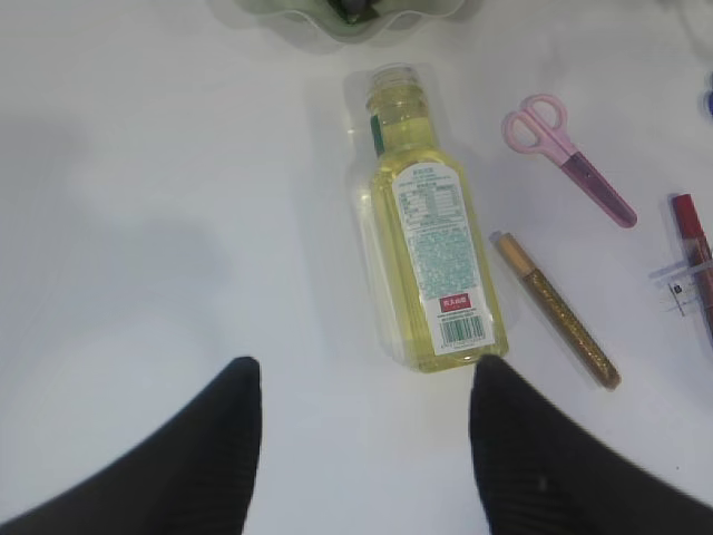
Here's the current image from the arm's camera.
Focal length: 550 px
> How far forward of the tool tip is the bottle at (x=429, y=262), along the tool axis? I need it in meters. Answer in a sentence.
For the fingertips to be even with the bottle at (x=429, y=262), the arm must advance 0.207 meters.
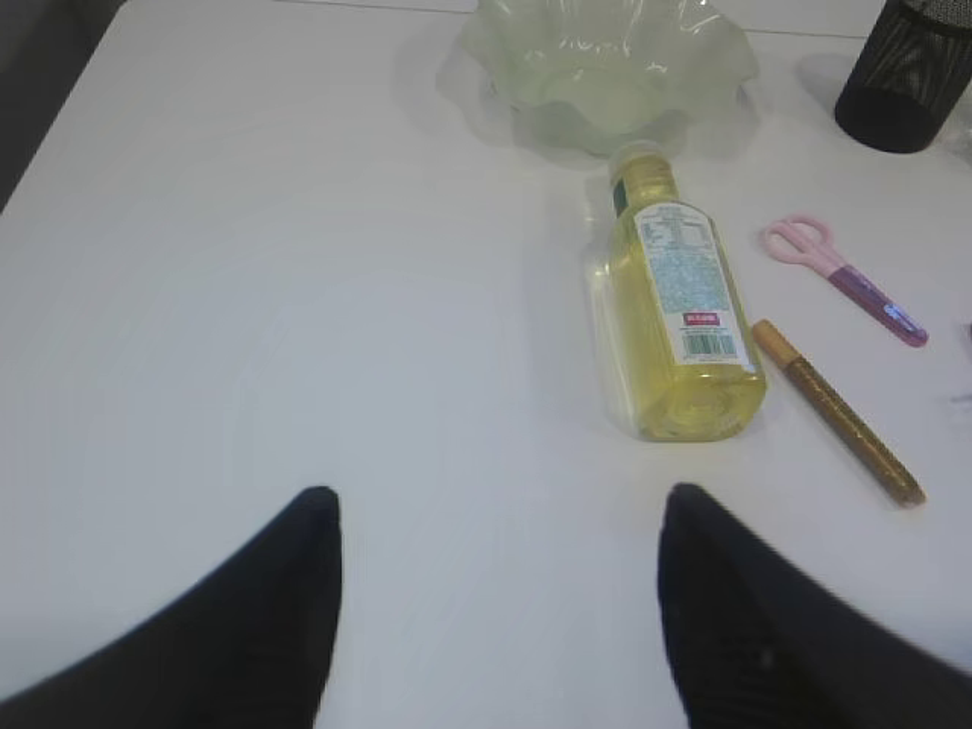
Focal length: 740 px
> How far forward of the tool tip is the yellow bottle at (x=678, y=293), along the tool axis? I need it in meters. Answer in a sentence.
For the fingertips to be even with the yellow bottle at (x=678, y=293), the arm must advance 0.278 meters.
